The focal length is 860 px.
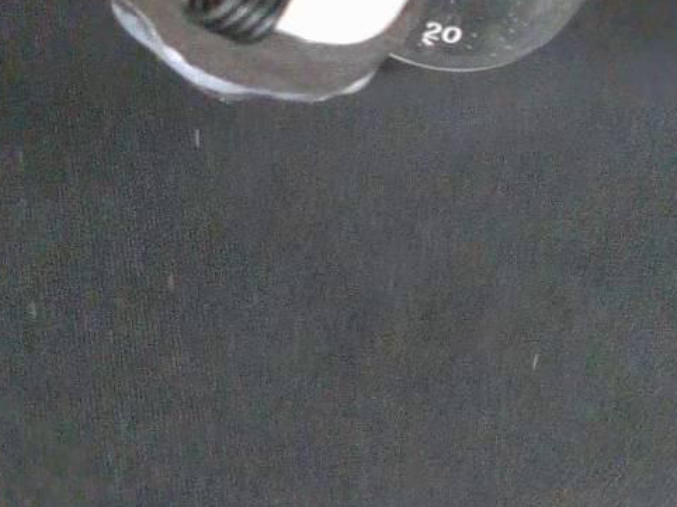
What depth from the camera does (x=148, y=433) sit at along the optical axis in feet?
0.45

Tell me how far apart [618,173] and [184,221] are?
0.261 ft

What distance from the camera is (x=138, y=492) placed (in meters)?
0.13

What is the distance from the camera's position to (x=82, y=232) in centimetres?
14.4

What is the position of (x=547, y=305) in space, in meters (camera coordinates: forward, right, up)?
(0.150, 0.037, -0.009)

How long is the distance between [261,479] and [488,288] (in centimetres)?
5.0

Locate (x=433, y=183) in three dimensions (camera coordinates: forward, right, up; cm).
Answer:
(15.4, 1.7, 1.3)

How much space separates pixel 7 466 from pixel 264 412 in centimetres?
3.9

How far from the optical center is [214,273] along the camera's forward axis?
0.14 m

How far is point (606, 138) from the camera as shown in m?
0.16

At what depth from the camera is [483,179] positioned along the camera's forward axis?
15.5cm

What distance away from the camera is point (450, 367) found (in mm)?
145

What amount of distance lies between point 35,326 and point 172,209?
0.03 meters

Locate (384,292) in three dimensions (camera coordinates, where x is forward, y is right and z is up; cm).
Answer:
(14.7, 0.8, -0.7)

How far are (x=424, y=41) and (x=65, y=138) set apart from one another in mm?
63

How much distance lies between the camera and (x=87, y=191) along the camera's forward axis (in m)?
0.15

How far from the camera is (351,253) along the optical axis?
0.486ft
